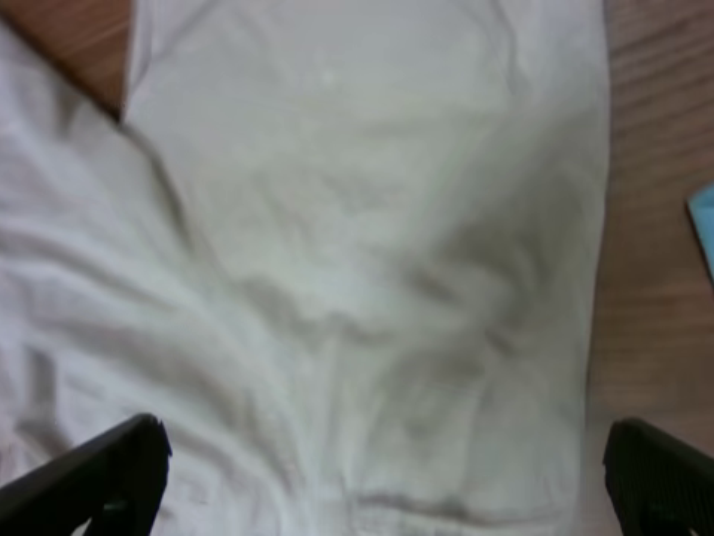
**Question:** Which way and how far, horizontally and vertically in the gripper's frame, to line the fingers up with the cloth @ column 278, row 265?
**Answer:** left by 0.069 meters, down by 0.056 meters

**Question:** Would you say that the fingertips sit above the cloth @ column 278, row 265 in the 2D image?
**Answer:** no

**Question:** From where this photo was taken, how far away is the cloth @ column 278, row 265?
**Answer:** 0.307 meters

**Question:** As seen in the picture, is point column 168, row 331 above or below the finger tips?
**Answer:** above

